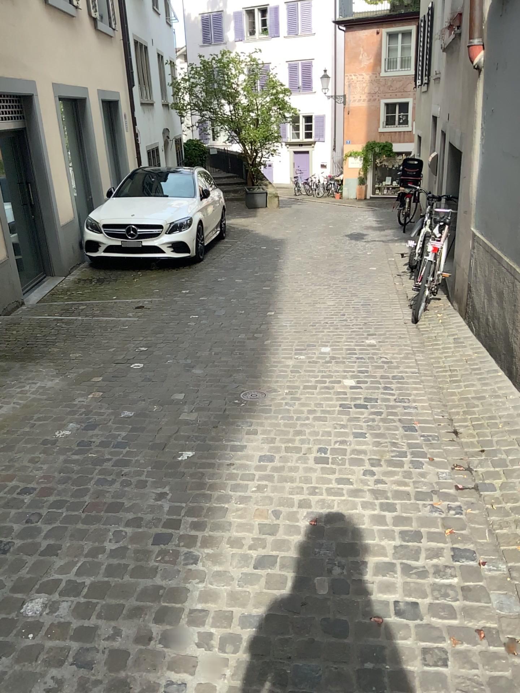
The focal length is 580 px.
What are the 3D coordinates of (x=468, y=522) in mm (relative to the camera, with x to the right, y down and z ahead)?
(904, 792, 2486)

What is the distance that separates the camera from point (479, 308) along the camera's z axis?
15.0 ft

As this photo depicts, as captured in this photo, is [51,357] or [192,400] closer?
[192,400]

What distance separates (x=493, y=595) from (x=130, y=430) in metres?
2.13

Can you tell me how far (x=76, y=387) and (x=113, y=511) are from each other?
1.67 meters

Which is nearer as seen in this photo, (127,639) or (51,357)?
(127,639)

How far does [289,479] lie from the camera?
2863 millimetres

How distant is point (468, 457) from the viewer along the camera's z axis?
299 cm

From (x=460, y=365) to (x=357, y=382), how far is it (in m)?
0.79

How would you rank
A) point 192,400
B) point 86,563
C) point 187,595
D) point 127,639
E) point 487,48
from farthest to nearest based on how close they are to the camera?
point 487,48
point 192,400
point 86,563
point 187,595
point 127,639

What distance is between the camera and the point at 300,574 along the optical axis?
2.22 m

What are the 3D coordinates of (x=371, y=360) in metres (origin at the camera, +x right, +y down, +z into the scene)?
(0.86, 0.16, 4.44)

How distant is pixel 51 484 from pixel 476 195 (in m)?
3.85

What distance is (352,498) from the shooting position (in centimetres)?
269

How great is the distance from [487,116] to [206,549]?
12.5ft

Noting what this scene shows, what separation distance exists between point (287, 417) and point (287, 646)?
174cm

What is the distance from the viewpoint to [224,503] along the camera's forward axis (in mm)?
2672

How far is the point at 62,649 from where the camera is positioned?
1.91m

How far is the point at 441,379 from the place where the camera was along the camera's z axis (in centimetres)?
398

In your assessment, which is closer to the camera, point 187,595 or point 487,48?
point 187,595

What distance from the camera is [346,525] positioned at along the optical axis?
8.19 feet

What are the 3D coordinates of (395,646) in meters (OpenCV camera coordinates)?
(0.45, 1.01, 1.89)

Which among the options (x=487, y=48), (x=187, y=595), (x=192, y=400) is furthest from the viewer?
(x=487, y=48)
